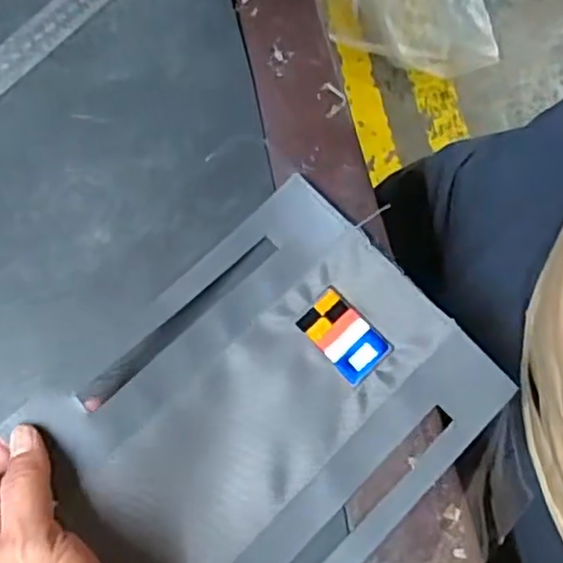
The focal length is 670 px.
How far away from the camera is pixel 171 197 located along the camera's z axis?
0.400 m

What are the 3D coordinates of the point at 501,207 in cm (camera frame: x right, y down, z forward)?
(16.2, -5.6, 50.3)

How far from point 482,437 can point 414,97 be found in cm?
102.2

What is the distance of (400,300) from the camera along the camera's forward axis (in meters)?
0.386

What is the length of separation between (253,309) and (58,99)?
0.186m

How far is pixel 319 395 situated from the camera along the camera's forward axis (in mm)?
374

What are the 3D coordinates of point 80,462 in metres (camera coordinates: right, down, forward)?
(-0.099, 0.088, 0.331)

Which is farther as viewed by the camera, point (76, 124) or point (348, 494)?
point (76, 124)

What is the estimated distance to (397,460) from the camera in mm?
373

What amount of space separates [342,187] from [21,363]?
0.213m

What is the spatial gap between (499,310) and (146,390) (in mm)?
250

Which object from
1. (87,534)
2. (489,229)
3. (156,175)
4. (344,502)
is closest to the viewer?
(87,534)

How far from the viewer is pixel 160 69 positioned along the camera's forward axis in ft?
1.379

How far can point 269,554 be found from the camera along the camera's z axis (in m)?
0.353

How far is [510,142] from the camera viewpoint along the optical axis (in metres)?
0.531

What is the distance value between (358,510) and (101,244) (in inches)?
8.17

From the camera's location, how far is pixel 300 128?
41.4 cm

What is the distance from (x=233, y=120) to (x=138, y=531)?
0.237 meters

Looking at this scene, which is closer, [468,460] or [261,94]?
[468,460]

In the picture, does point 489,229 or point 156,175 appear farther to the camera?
point 489,229

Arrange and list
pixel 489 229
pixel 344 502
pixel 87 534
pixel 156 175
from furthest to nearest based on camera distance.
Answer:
pixel 489 229 → pixel 156 175 → pixel 344 502 → pixel 87 534

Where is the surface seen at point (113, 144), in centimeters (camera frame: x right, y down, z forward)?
(-10.5, -8.6, 41.0)

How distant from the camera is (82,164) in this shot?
0.407m
